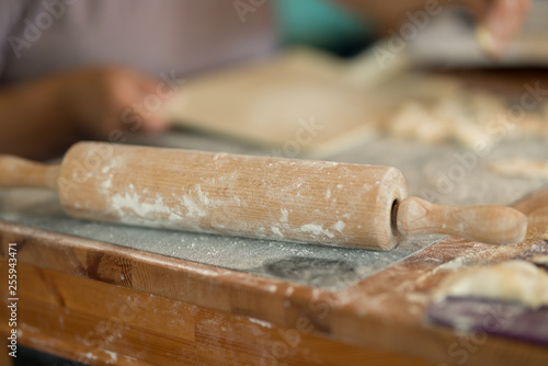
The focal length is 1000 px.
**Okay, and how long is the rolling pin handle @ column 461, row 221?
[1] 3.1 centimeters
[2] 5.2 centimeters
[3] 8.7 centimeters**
3

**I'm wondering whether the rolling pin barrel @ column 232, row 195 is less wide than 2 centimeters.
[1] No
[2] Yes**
1

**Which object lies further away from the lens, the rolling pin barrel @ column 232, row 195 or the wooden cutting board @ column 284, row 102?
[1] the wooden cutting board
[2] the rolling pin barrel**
1

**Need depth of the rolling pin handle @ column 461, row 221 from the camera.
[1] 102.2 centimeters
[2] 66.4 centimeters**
2

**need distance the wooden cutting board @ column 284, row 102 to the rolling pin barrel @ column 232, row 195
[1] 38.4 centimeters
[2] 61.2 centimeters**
1

